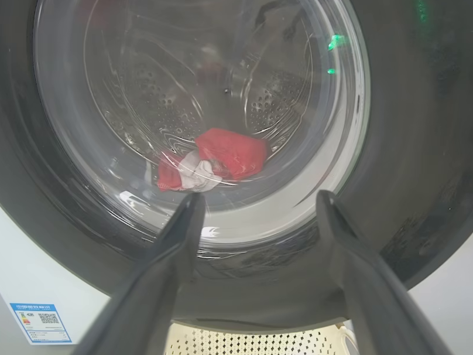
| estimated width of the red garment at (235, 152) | 2.6 in |
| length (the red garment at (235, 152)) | 3.8 in |
